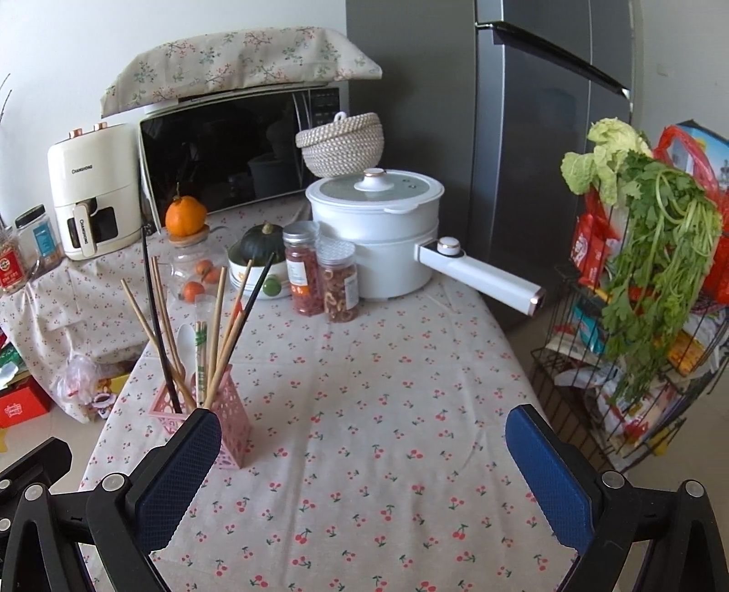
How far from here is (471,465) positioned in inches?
13.11

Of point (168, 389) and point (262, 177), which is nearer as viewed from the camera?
point (168, 389)

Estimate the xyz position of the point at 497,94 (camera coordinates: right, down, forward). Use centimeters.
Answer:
(25.9, -41.8, 53.2)

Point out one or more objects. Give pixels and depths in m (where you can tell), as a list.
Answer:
- green squash (259,259)
- holder (234,426): 0.336 m
- orange (186,218): 0.534 m
- long handle (486,278): 0.463 m

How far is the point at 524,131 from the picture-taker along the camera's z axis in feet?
1.974

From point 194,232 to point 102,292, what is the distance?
0.329m

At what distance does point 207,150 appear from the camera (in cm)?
60.2

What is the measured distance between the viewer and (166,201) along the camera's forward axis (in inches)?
23.78

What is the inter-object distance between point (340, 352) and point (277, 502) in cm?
24.4

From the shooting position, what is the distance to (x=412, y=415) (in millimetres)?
399

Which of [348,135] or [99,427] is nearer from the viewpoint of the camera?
[348,135]

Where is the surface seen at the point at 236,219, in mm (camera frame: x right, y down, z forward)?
(-311, -207, 749)

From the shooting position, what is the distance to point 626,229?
331 mm

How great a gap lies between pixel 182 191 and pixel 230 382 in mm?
495

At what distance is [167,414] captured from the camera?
0.275 meters

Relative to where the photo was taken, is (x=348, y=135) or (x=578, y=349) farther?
(x=348, y=135)

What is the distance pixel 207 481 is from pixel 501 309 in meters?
0.824

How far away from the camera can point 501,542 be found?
0.247 m
